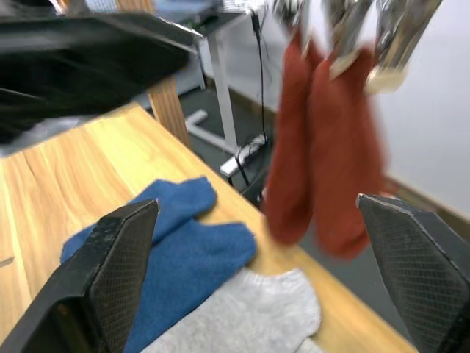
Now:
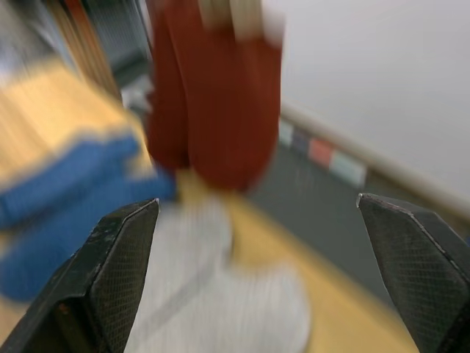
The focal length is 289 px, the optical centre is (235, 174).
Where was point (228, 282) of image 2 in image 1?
out of view
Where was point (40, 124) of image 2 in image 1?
[119, 164]
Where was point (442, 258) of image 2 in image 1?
on the gripper
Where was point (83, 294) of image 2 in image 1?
on the gripper
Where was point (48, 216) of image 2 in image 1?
hidden
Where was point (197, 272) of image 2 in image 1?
[283, 343]
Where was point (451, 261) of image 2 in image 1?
on the gripper
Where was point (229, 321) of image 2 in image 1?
out of view
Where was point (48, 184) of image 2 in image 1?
hidden
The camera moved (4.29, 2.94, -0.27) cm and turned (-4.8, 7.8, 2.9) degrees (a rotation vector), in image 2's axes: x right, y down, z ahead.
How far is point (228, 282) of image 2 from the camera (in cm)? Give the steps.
Match in image 1: out of view, so can't triangulate
Depth by eye ≈ 22.8 cm
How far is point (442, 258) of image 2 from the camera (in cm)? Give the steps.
Match in image 1: it moves with the camera, so can't triangulate
Depth by eye ≈ 6.2 cm
